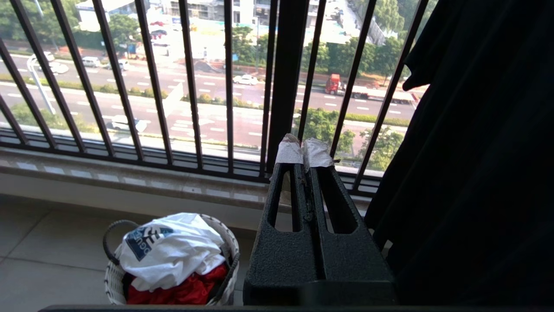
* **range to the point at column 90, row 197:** 124.5 centimetres
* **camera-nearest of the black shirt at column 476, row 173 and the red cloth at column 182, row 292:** The black shirt
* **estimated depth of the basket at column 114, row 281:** 81.8 centimetres
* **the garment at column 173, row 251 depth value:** 76.7 centimetres
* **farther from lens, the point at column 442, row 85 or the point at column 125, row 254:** The point at column 125, row 254
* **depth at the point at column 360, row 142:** 105.3 centimetres
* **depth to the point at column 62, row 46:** 91.8 centimetres
